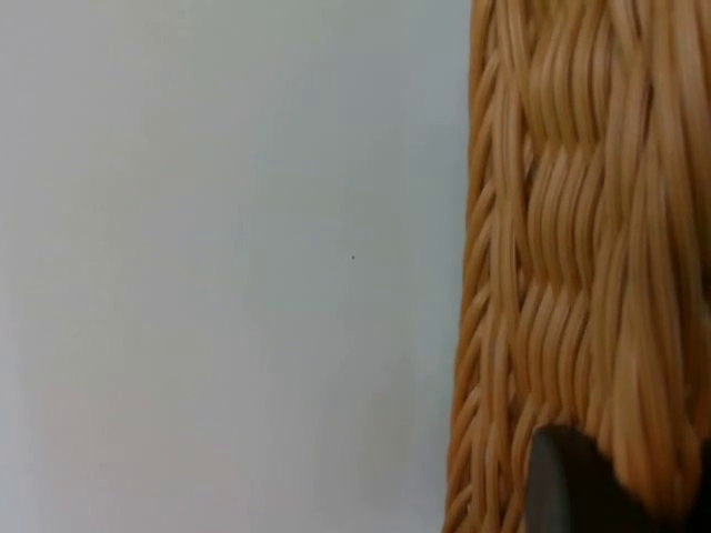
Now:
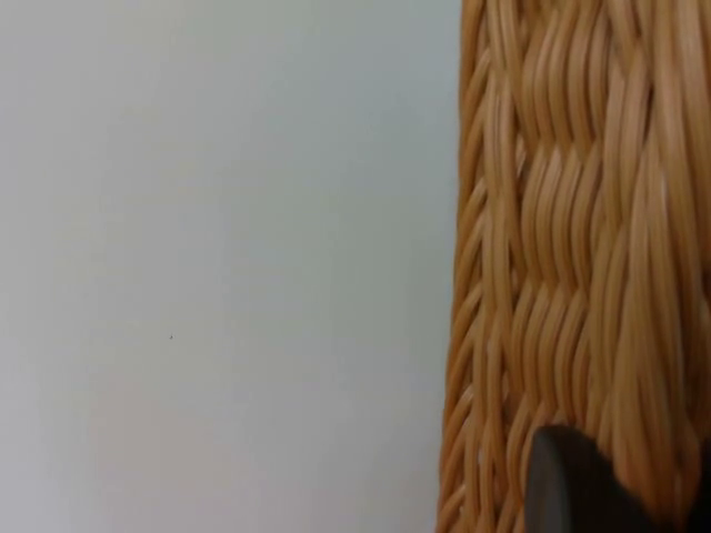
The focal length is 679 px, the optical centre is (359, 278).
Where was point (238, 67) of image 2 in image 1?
out of view
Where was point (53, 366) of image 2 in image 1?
out of view
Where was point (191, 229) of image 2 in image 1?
out of view
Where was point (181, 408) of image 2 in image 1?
out of view
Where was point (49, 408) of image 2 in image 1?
out of view
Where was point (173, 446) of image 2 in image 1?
out of view
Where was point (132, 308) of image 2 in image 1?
out of view
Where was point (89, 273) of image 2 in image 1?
out of view
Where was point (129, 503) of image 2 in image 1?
out of view
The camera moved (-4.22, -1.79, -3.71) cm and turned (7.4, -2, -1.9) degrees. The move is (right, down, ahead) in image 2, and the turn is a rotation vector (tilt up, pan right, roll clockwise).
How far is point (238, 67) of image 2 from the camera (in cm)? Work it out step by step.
In image 1: out of view, so can't triangulate
Depth: about 23.7 cm
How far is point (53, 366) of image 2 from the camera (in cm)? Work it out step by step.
In image 1: out of view, so can't triangulate
Depth: about 20.9 cm
